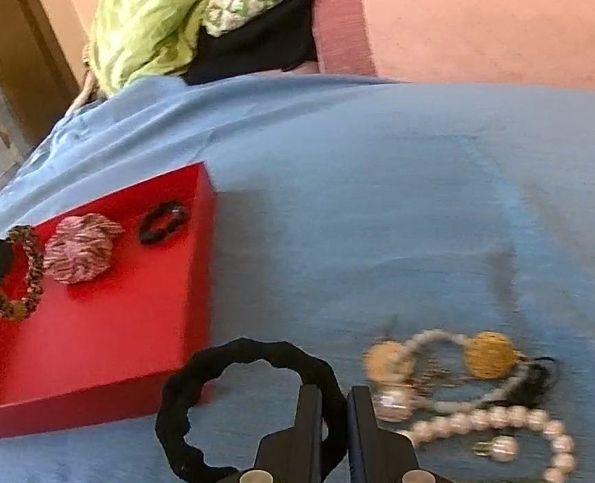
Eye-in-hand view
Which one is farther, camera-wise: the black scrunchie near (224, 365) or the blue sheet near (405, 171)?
Probably the blue sheet.
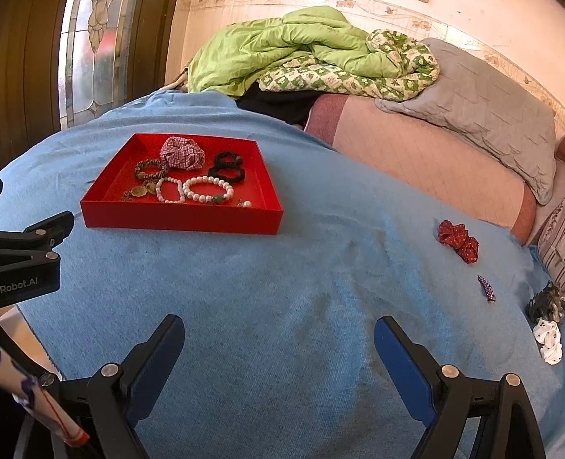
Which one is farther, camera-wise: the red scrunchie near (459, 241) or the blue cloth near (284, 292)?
Probably the red scrunchie.
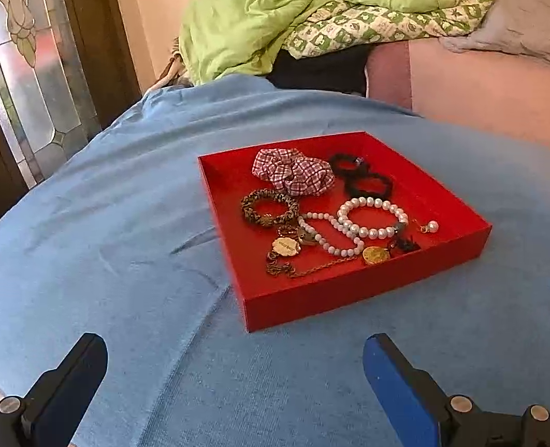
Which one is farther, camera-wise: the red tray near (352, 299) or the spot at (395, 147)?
Probably the spot at (395, 147).
